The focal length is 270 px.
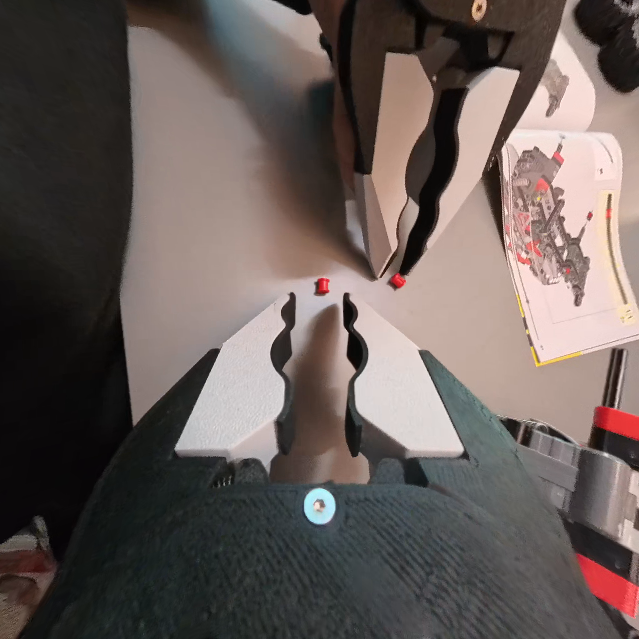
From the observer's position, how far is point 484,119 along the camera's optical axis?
123 millimetres

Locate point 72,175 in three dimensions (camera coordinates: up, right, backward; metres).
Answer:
(0.055, -0.095, -0.103)

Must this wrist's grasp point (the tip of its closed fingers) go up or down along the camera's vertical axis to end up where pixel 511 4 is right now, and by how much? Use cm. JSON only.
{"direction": "up", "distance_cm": 10.1}

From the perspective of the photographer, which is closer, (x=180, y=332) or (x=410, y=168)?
(x=180, y=332)

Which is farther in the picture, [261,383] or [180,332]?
[180,332]

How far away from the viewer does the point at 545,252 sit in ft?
0.701

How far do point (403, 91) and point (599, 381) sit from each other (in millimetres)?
253

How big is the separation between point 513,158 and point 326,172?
144 millimetres

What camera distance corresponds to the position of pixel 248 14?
0.178m

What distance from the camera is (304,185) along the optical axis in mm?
171

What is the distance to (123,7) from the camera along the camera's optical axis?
0.469ft

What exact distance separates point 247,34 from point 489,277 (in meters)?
0.234

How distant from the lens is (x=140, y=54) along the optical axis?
6.12 inches

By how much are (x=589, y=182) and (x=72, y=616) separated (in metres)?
0.351

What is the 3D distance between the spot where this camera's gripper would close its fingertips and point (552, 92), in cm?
27.4

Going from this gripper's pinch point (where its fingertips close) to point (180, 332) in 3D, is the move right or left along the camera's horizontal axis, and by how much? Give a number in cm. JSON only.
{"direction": "left", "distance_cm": 7.2}

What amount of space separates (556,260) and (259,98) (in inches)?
9.90

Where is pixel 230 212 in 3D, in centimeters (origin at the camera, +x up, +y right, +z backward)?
(6.2, -5.2, -15.6)

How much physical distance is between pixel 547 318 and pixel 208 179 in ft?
0.843

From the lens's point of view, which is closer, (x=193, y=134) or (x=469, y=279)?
(x=193, y=134)

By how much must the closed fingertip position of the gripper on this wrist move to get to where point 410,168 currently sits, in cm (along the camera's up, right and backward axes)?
(8.0, 5.7, -1.5)

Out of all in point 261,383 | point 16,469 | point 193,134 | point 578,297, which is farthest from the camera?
point 578,297

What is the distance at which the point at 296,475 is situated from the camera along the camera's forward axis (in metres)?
0.143

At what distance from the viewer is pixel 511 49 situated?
0.110 meters

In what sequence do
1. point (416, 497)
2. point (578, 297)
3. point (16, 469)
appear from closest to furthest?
1. point (416, 497)
2. point (16, 469)
3. point (578, 297)

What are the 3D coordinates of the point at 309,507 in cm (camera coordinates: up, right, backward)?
(-3.6, -0.2, -5.1)

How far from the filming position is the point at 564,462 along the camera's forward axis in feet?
0.303
